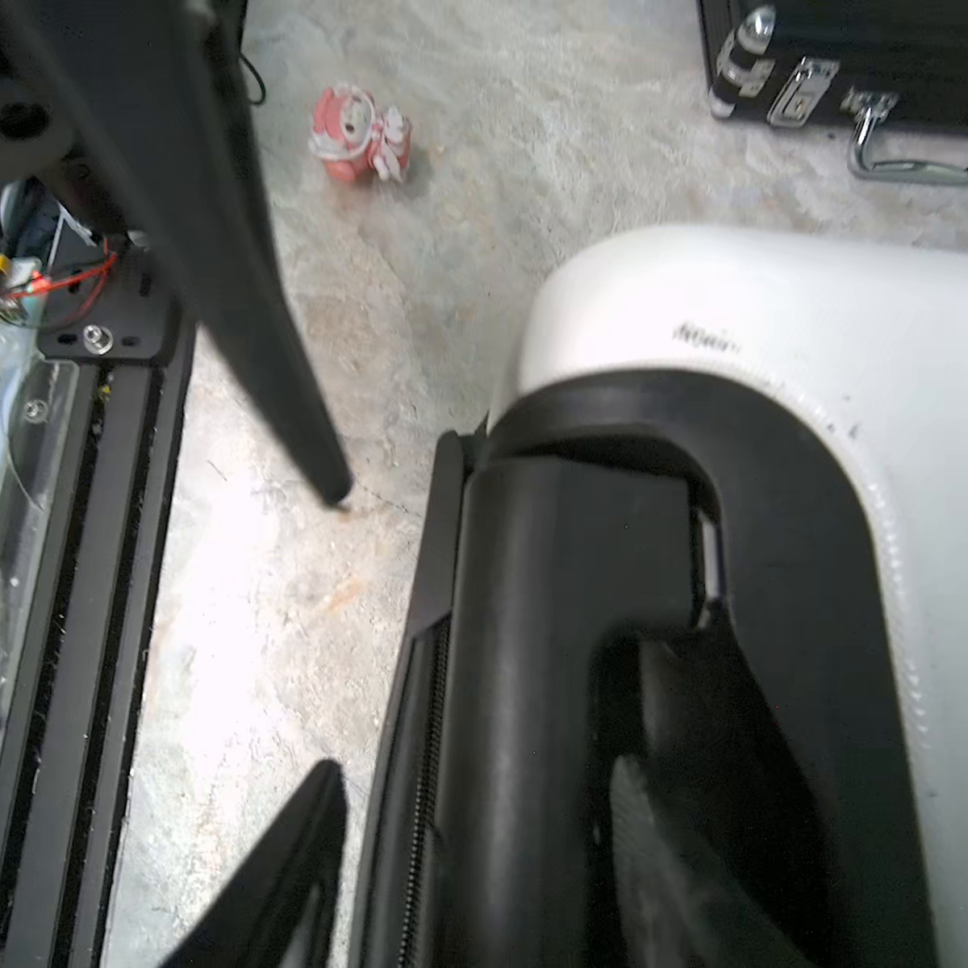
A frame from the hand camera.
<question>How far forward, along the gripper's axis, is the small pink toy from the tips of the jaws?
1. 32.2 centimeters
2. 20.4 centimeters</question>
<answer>1</answer>
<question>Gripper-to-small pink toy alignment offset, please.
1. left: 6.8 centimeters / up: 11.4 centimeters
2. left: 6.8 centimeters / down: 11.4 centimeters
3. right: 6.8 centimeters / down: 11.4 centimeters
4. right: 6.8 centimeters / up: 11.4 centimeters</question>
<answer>1</answer>
